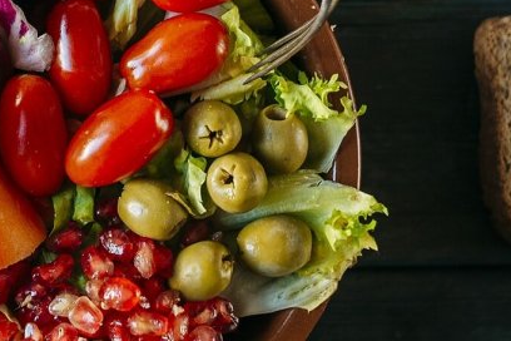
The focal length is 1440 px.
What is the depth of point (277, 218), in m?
0.519
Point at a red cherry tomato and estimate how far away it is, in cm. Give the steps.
Pixel: (31, 134)
Endpoints: (24, 75), (40, 196)
Size in the image = sqrt((40 - 24)**2 + (196 - 75)**2) = 122 px
Physical size ~ 4.3 cm
Distance = focal length * physical size / size in the image = 1440 * 4.3 / 122 = 50.8 cm
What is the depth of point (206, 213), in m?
0.524
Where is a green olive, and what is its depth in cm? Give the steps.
Pixel: (276, 245)
Endpoints: (239, 247), (311, 242)
Size in the image = sqrt((311 - 239)**2 + (247 - 242)**2) = 72 px
Physical size ~ 2.6 cm
Distance = focal length * physical size / size in the image = 1440 * 2.6 / 72 = 52.0 cm
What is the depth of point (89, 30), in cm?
51.9
